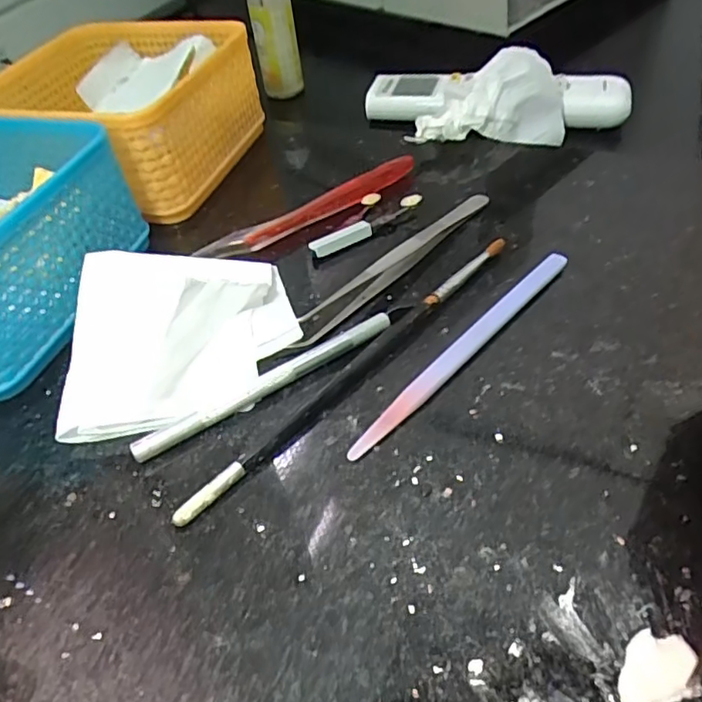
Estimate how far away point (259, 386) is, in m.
0.232
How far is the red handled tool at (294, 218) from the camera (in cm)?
31.0
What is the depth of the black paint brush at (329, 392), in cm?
23.8
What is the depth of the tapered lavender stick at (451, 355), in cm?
24.1
